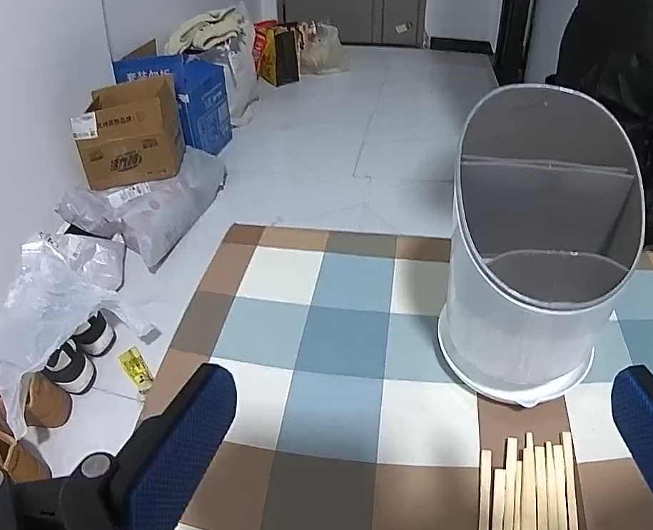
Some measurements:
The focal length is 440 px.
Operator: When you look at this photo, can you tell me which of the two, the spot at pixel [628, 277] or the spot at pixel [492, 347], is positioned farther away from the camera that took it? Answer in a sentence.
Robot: I'd go with the spot at pixel [492, 347].
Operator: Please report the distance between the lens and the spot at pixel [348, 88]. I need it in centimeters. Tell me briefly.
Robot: Somewhere near 176.3 centimeters.
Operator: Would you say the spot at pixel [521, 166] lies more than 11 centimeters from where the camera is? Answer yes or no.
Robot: Yes
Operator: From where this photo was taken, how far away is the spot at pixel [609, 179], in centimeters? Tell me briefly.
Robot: Depth: 20.7 centimeters.
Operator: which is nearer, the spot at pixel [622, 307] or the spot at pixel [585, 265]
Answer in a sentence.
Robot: The spot at pixel [585, 265] sits closer.
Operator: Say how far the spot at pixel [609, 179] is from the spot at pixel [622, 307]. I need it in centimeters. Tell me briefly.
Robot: Roughly 16.1 centimeters.
